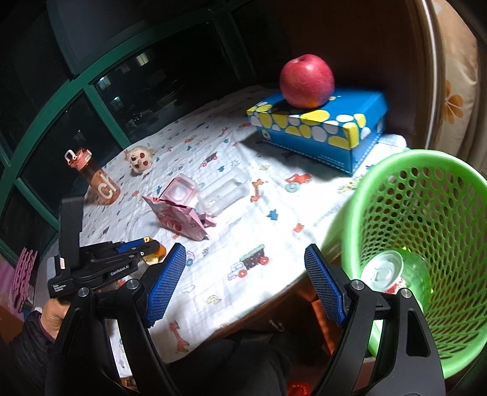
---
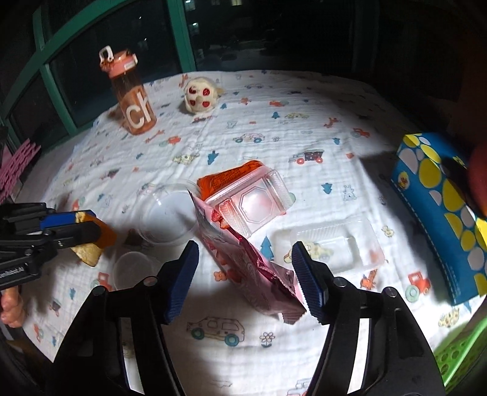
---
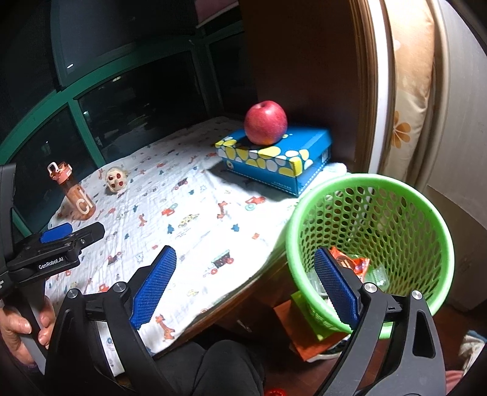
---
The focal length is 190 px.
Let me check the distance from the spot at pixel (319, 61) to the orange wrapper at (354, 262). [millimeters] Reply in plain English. It comes to 412 mm.
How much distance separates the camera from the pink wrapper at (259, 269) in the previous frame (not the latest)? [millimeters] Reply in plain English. I'd say 112 mm.
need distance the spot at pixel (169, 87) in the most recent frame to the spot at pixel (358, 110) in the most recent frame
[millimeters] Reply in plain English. Somewhere around 781 mm.
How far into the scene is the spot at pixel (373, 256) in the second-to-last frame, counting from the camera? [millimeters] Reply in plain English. Estimated at 160 mm.
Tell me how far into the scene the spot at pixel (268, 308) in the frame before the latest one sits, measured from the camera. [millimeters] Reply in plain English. 127 mm.
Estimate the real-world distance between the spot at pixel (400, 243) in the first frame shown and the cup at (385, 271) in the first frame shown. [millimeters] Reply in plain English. Looks like 68 mm.
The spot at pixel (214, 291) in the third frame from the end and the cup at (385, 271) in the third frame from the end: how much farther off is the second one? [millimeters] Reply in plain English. The cup at (385, 271) in the third frame from the end is 51 mm farther back.
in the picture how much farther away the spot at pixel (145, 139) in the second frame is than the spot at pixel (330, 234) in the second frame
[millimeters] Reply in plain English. It's 180 mm deeper.
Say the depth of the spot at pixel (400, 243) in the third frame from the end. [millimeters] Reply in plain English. The camera is 271 mm from the spot at pixel (400, 243) in the third frame from the end.
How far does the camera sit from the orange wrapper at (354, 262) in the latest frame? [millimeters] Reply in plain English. About 321 mm from the camera.
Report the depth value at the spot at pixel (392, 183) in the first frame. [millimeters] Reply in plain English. The depth is 188 mm.
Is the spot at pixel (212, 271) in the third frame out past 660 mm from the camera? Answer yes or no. No.
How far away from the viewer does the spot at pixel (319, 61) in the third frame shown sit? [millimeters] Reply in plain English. It's about 282 mm away.
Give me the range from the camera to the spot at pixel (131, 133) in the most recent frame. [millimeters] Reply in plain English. About 696 mm from the camera.
